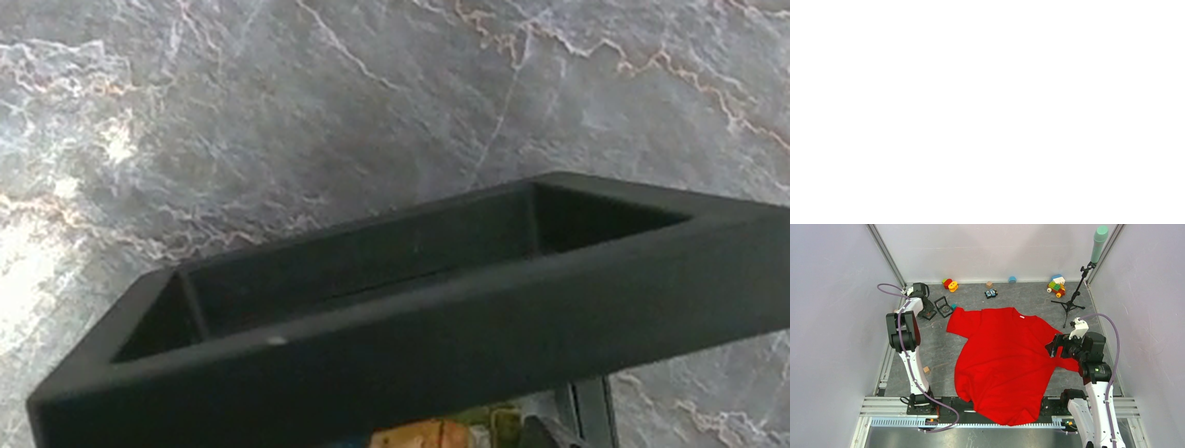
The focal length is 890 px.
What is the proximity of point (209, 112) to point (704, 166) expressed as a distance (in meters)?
0.082

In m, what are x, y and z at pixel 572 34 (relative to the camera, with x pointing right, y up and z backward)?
(0.028, 0.030, -0.148)

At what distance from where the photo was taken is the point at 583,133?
0.150m

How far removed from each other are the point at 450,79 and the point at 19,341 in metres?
0.082

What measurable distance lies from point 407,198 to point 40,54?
0.200 feet

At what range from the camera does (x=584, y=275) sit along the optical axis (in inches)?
3.20

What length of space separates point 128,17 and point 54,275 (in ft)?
0.138

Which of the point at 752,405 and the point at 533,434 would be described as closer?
the point at 533,434

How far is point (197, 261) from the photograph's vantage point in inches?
5.46

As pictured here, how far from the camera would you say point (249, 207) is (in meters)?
0.144

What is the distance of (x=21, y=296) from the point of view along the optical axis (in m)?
0.141

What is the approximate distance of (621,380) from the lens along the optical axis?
0.516 feet

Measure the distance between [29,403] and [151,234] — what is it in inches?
2.55

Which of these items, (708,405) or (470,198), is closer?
(470,198)

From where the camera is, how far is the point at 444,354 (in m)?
0.081

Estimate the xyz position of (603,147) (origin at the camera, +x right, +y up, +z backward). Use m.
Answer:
(0.034, 0.012, -0.151)

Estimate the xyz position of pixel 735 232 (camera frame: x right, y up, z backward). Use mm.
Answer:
(30, -1, -82)

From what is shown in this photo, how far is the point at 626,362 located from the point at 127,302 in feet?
0.238

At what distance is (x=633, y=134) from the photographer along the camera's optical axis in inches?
5.96

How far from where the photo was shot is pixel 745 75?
6.01 inches

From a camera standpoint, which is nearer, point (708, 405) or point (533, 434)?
point (533, 434)
